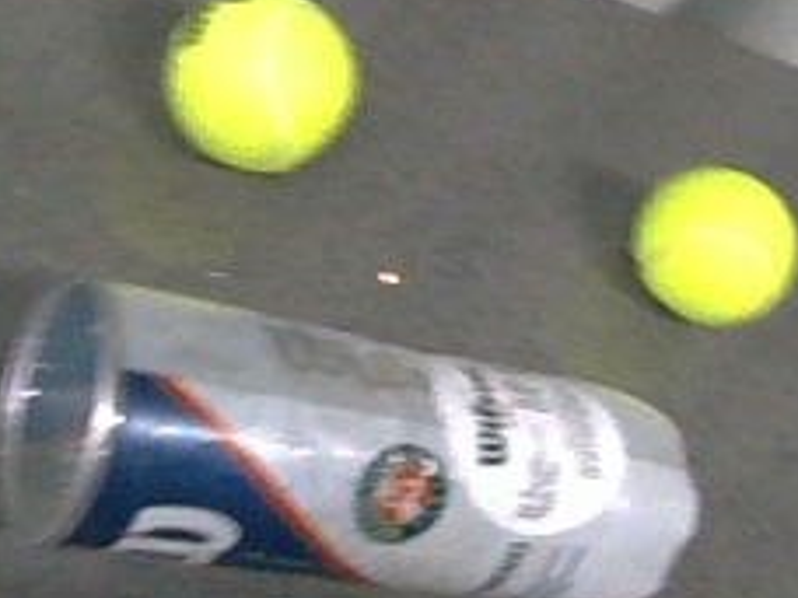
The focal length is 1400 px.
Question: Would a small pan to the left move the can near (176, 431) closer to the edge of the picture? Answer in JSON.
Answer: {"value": "no"}

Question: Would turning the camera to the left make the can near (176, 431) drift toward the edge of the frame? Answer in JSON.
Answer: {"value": "no"}

